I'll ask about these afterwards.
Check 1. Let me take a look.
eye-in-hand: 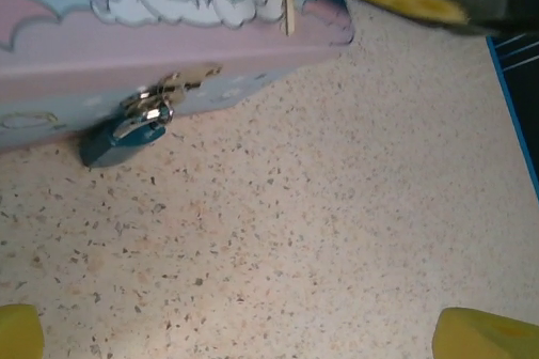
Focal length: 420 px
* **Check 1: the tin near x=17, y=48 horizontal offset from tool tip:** 44mm left.
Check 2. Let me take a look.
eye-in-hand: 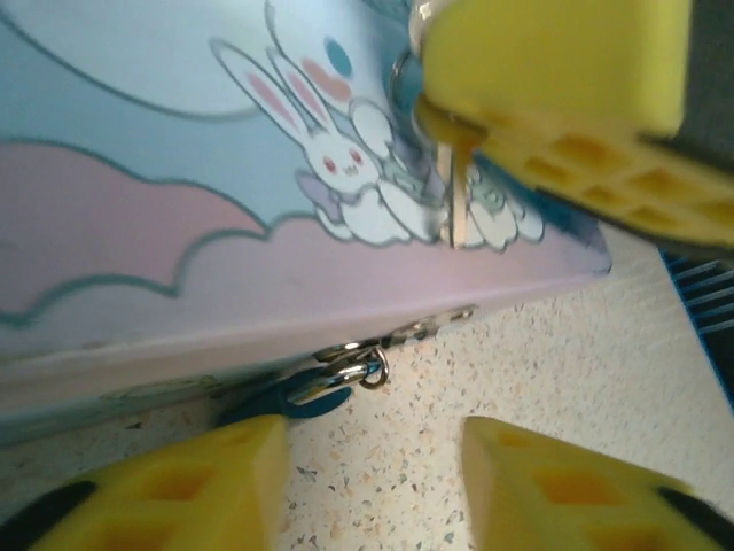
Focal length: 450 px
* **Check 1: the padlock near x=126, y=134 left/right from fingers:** 38mm left.
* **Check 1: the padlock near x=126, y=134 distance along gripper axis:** 66mm.
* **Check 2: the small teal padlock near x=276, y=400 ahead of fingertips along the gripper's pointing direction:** 20mm.
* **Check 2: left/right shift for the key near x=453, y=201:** 13mm right.
